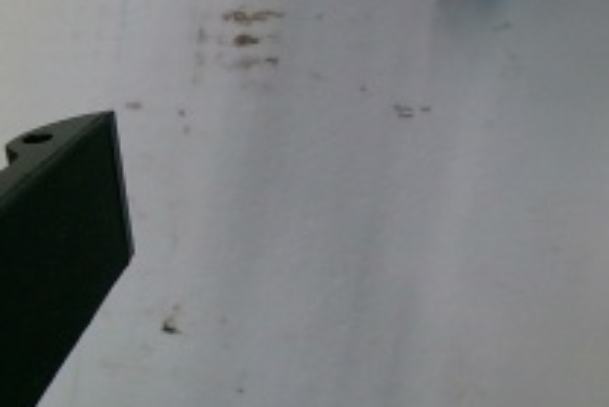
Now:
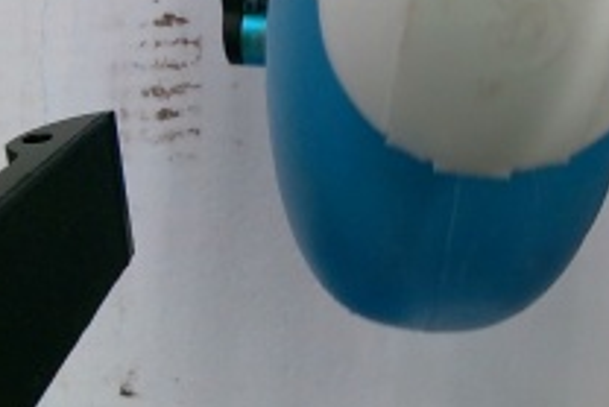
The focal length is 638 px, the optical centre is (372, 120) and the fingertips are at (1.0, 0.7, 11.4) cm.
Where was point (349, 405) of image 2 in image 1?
[403, 370]
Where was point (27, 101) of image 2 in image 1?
[107, 14]
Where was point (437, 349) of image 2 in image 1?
[499, 322]
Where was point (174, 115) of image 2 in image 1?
[252, 42]
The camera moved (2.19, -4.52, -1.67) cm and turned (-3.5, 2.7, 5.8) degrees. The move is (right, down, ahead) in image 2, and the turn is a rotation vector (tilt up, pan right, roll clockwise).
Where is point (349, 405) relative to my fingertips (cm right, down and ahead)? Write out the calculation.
Same point in image 1: (403, 370)
Lens distortion: small
Corrected for the turn = (403, 370) rotated by (3.5, -2.7, -5.8) degrees = (395, 323)
Disparity in y = 323 - 405 = -82 px
Pixels from centre = 323 - 120 = 203 px
Depth = (focal length × move down - pixels from centre × move ahead) / disparity = (638 × (-4.52) - 203 × (-1.67)) / (-82) = (-2883.76 - (-339.01)) / (-82) = -2544.75 / (-82) = 31.0 cm
Right of the camera ≈ -1.1 cm
Down from the camera ≈ 14.0 cm
Offset = (right, down, depth) - fingertips = (-1.1, 14.0, 31.0) - (1.0, 0.7, 11.4) = (-2.1, 13.3, 19.6) cm
Would the fingertips close on that exact spot? no
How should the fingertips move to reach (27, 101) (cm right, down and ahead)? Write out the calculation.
Same point in image 1: (107, 14)
Lens distortion: small
Corrected for the turn = (107, 14) rotated by (3.5, -2.7, -5.8) degrees = (56, 1)
Disparity in y = 1 - 101 = -100 px
Pixels from centre = 1 - 120 = -119 px
Depth = (focal length × move down - pixels from centre × move ahead) / disparity = (638 × (-4.52) - (-119) × (-1.67)) / (-100) = (-2883.76 - 198.73) / (-100) = -3082.49 / (-100) = 30.8 cm
Right of the camera = (x - centre x) × depth / focal length = (27 - 372) × 30.8 / 638 = -16.7 cm
Down from the camera = (y - centre y) × depth / focal length = (101 - 120) × 30.8 / 638 = -0.9 cm
Offset = (right, down, depth) - fingertips = (-16.7, -0.9, 30.8) - (1.0, 0.7, 11.4) = (-17.7, -1.6, 19.4) cm
Would the fingertips close on that exact spot? no
